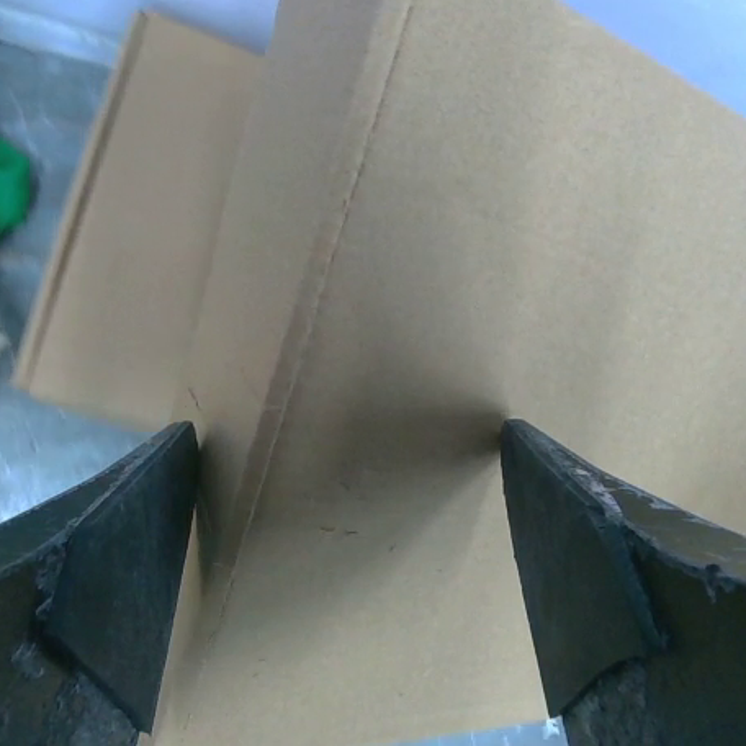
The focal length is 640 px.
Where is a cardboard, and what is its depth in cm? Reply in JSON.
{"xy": [116, 308], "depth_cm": 27.7}
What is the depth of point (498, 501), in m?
0.17
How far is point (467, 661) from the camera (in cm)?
18.2
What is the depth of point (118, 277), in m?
0.28
